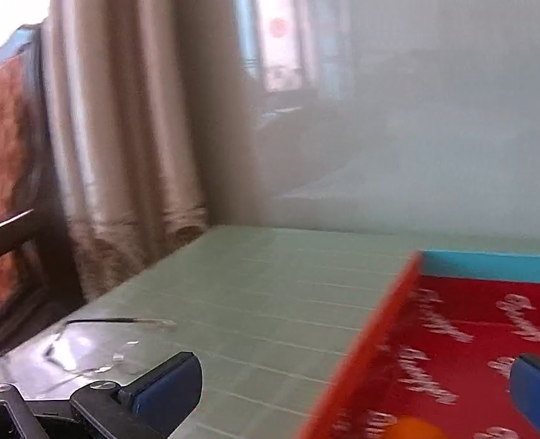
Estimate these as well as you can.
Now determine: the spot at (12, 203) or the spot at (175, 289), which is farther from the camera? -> Looks like the spot at (12, 203).
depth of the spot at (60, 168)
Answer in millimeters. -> Estimated at 650 mm.
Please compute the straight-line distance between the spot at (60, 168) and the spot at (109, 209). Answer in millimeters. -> They're about 104 mm apart.
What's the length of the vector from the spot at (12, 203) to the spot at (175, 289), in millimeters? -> 460 mm
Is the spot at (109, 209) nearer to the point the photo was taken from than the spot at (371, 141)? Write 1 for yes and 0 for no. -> 0
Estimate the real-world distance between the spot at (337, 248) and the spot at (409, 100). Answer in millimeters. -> That's roughly 189 mm.
